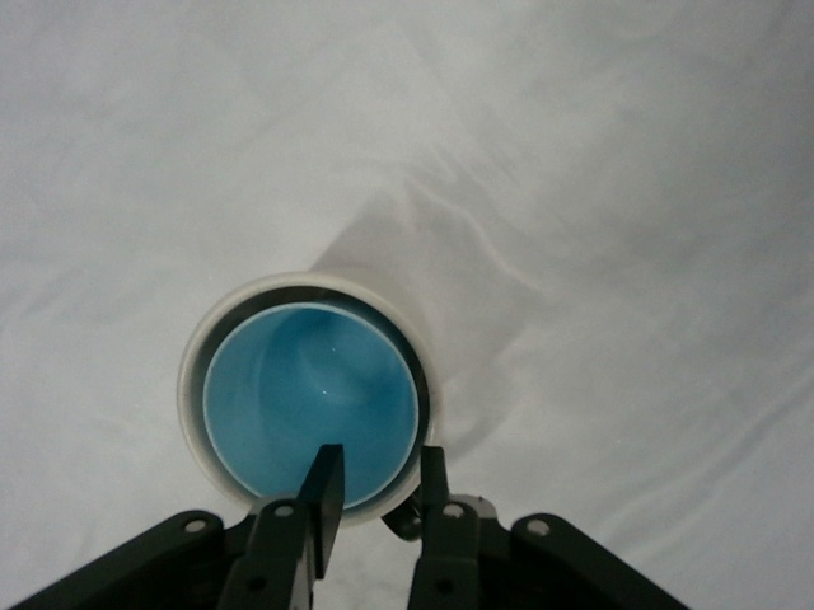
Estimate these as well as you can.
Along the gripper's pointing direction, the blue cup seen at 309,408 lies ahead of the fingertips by 6 cm.
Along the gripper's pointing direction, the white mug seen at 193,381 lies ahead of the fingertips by 1 cm.
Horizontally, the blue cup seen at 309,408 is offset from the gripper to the left.
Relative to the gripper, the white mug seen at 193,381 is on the left.
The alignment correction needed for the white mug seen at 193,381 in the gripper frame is 7 cm to the left and 4 cm up.
